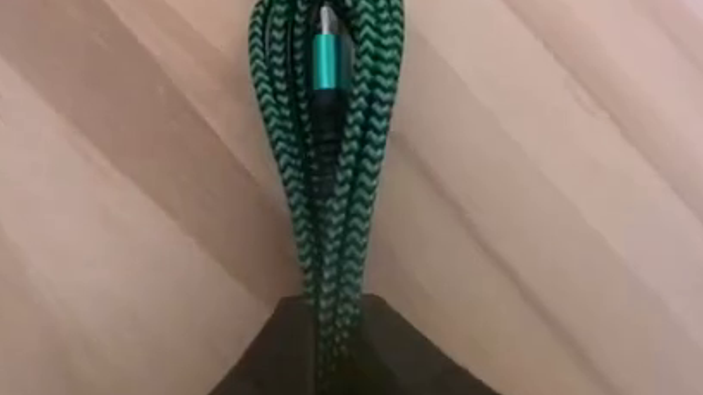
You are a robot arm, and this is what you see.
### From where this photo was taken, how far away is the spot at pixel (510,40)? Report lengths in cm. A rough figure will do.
13cm

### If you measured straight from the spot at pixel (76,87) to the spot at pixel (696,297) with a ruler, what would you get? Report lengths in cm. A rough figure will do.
14cm

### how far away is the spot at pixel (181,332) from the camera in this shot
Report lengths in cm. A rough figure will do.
11cm

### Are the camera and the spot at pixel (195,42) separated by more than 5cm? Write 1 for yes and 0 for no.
1

